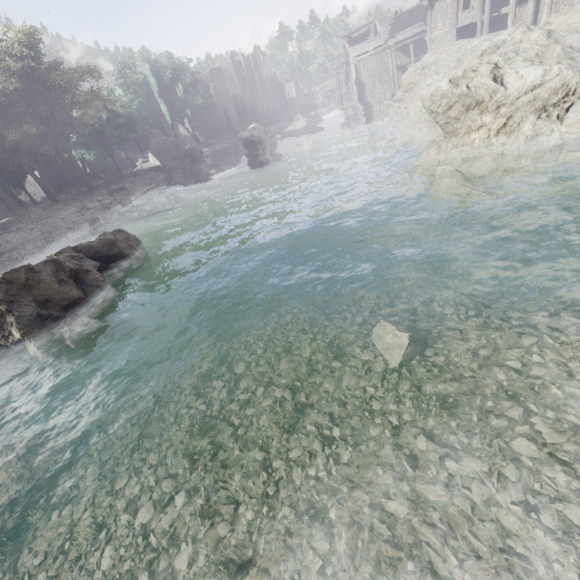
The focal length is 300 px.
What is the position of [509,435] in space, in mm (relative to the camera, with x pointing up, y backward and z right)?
(-1517, -3180, 2283)

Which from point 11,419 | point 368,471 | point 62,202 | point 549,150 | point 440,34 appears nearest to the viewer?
point 368,471

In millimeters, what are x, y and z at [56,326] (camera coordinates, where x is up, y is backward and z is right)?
(-764, -6461, -4937)

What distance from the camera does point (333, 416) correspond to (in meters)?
4.03

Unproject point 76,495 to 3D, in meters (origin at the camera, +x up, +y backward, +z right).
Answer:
(-2.96, -4.41, -3.07)

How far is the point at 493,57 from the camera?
8.75 metres

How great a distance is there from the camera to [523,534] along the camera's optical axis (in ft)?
8.31

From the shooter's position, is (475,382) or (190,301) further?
(190,301)

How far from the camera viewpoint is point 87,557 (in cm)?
363

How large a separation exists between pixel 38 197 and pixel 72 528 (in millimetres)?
51857

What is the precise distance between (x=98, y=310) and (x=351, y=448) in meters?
6.65

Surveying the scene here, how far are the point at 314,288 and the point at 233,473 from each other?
13.5 ft

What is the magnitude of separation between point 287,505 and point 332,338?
2602 mm

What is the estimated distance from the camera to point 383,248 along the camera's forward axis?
832 centimetres

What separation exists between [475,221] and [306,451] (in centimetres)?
727

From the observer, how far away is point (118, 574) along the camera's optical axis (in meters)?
3.36

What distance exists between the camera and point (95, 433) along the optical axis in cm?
534

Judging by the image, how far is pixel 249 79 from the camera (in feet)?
206

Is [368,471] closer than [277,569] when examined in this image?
No

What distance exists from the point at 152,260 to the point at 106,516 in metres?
7.98

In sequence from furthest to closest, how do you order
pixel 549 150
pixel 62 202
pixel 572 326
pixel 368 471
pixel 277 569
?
pixel 62 202
pixel 549 150
pixel 572 326
pixel 368 471
pixel 277 569

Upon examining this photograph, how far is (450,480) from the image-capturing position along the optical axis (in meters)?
3.02

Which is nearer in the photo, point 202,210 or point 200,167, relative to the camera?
point 202,210
